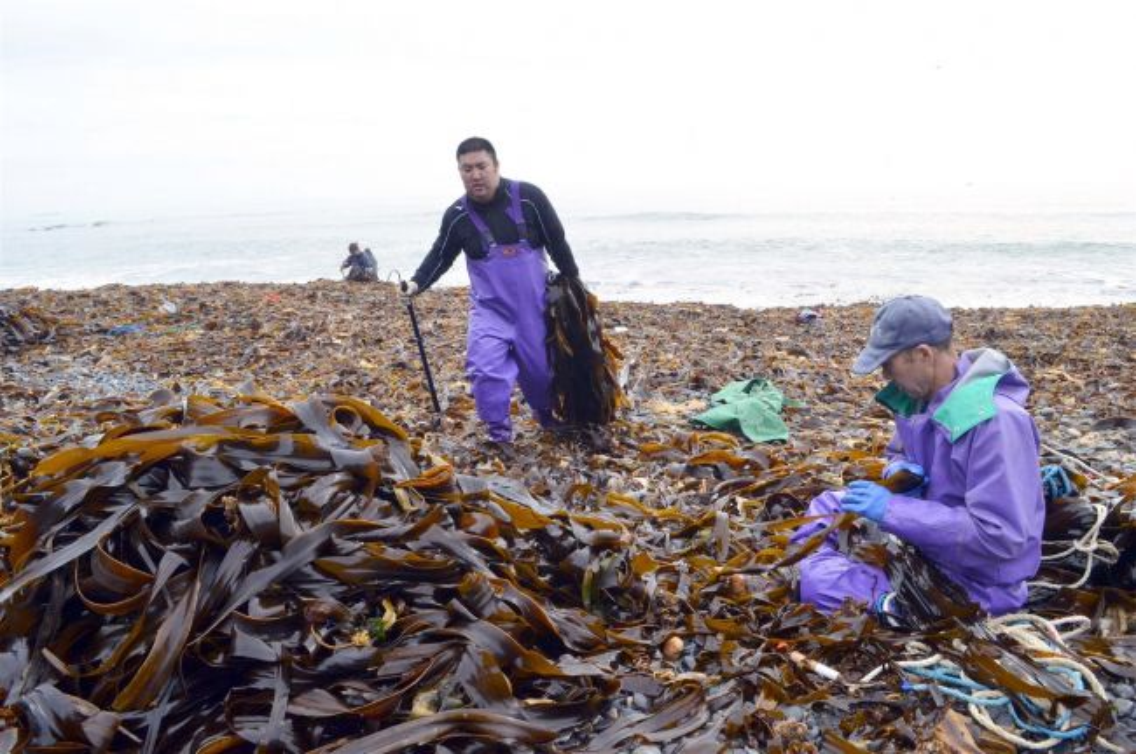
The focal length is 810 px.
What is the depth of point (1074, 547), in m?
2.56
